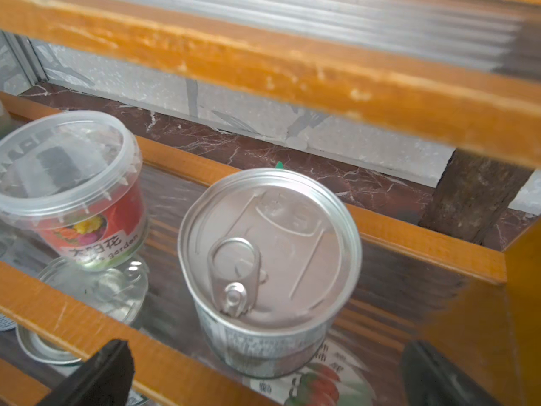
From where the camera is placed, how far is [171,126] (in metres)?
0.52

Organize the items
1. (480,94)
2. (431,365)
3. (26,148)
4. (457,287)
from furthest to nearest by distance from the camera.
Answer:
(457,287)
(26,148)
(431,365)
(480,94)

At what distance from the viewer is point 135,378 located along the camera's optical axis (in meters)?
0.14

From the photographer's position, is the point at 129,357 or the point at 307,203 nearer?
the point at 129,357

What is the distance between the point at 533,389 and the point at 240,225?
0.15 metres

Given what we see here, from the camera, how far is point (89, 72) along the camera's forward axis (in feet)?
1.93

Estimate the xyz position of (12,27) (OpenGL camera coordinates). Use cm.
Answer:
(-6.5, 4.1, -6.9)

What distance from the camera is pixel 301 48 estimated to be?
52 millimetres

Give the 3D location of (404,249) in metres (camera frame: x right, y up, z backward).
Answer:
(0.087, -0.028, -0.189)

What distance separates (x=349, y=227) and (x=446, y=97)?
0.09 metres

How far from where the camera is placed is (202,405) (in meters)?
0.13

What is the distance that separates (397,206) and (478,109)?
412 millimetres

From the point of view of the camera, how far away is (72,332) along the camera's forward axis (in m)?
0.15

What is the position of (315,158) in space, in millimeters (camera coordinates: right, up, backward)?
(74, 71, -483)

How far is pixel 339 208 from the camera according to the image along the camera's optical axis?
0.13 meters

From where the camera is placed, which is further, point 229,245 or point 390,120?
point 229,245

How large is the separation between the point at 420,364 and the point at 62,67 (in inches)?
30.86

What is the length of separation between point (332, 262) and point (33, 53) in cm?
78.6

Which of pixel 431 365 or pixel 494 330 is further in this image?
pixel 494 330

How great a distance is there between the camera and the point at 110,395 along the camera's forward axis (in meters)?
0.09

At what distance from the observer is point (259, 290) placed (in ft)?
0.36

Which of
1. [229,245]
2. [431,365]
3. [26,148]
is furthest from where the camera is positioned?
[26,148]

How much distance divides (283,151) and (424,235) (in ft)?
1.07
